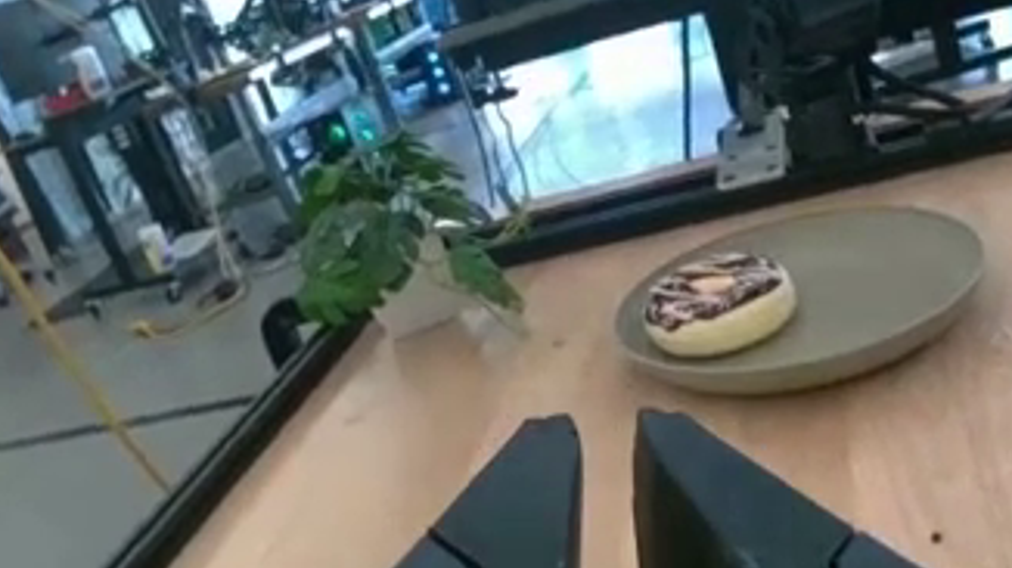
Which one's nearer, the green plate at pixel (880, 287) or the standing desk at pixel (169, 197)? the green plate
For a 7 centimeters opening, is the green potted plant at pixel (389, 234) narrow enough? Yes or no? no
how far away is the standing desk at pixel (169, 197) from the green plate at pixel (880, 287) 398.6 centimeters
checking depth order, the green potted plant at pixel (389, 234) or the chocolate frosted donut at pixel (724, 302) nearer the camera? the chocolate frosted donut
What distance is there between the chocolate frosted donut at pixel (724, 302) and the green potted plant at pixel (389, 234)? 24.9 centimeters
